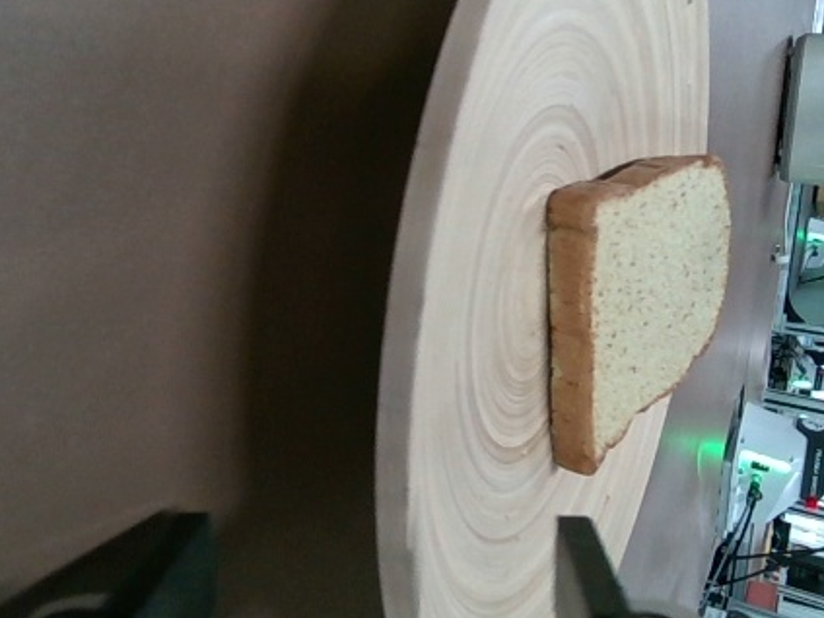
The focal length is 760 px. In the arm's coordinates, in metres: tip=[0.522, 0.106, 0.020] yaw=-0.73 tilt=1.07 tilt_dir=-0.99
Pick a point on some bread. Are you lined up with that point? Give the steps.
Bread: pixel (634, 236)
Spot straight below the gripper: (285, 506)
Error right in the picture ≈ 0.175 m
Error up in the picture ≈ 0.025 m
Picture right, in the arm's axes = (cos(yaw), sin(yaw)) = (cos(-0.73), sin(-0.73)) = (0.745, -0.667)
Picture up, in the arm's axes = (-sin(yaw), cos(yaw)) = (0.667, 0.745)
Move = error right * picture right + error up * picture up = 0.175 * (0.745, -0.667) + 0.025 * (0.667, 0.745) = (0.147, -0.098) m
Target = tip + move = (0.522, 0.106) + (0.147, -0.098) = (0.669, 0.008) m
Distance to move = sqrt(0.147^2 + (-0.098)^2) = 0.177 m
Lined up (within 0.02 m)? 0.177 >= 0.02, so no
